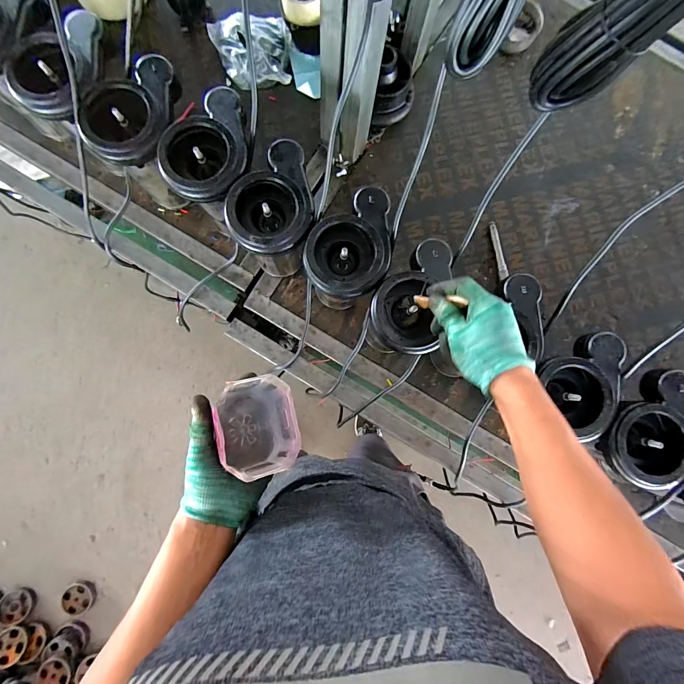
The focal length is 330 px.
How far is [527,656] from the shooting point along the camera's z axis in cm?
20.1

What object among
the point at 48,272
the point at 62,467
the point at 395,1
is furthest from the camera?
the point at 48,272

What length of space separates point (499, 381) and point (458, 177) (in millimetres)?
521

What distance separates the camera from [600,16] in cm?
25.9

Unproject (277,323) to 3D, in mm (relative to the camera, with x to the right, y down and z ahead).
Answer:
(-124, -35, 632)

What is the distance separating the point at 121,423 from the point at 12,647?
79.4 cm

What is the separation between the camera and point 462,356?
0.36 metres

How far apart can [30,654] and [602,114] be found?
90.82 inches

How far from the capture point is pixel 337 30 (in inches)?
17.60

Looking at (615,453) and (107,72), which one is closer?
(615,453)

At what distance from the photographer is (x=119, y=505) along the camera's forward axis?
130.5cm

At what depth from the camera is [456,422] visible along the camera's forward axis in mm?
624

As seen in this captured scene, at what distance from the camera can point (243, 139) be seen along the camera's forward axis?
18.85 inches

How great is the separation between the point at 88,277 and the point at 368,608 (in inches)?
69.38

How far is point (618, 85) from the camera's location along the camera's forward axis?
69.4cm

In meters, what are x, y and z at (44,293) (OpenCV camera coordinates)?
(-1.301, -0.211, 1.434)

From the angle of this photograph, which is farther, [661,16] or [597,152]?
[597,152]

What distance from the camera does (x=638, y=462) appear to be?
0.48 meters

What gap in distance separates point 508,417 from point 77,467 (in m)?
1.61

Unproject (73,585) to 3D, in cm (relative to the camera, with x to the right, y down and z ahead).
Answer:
(-100.1, 90.8, 122.1)

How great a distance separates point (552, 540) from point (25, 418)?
178.8 cm

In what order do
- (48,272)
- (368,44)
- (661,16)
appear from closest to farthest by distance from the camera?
(661,16), (368,44), (48,272)

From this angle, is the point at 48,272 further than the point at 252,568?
Yes
